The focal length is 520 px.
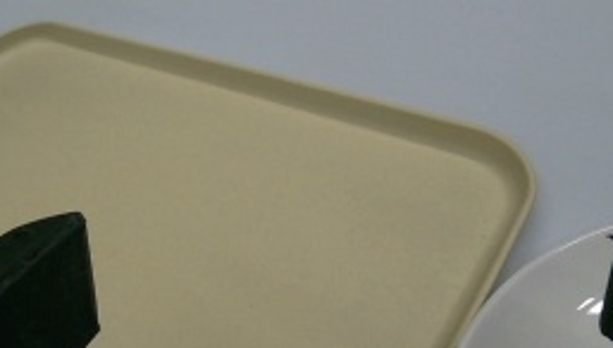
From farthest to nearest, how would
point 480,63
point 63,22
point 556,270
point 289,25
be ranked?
point 63,22 > point 289,25 > point 480,63 > point 556,270

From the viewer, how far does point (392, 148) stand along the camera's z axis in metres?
0.245

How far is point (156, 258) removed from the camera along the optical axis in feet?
0.717

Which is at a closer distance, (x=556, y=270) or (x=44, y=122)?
(x=556, y=270)

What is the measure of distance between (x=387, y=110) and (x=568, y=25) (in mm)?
140

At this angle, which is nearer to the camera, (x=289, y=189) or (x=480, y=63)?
(x=289, y=189)

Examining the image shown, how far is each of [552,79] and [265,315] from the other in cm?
19.3

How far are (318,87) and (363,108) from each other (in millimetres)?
29

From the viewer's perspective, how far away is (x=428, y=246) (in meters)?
0.202

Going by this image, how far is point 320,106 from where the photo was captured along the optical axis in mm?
270

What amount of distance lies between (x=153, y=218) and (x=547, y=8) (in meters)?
0.264

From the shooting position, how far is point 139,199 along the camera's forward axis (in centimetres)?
24.8

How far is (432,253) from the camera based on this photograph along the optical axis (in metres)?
0.199

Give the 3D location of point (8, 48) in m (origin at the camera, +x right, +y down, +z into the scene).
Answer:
(-0.218, -0.091, 0.381)

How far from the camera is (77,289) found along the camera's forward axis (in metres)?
0.079

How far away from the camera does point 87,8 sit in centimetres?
42.4

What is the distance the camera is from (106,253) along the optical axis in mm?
225

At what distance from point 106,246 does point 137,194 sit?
3.2 cm

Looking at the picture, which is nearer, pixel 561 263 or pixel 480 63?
pixel 561 263

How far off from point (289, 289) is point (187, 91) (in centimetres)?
15.8

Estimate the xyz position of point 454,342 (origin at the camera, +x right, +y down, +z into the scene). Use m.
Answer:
(0.047, 0.053, 0.161)

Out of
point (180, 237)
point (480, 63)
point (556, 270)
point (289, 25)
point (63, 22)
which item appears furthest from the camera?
point (63, 22)

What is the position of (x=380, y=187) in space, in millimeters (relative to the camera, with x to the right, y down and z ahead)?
(32, 6, 229)
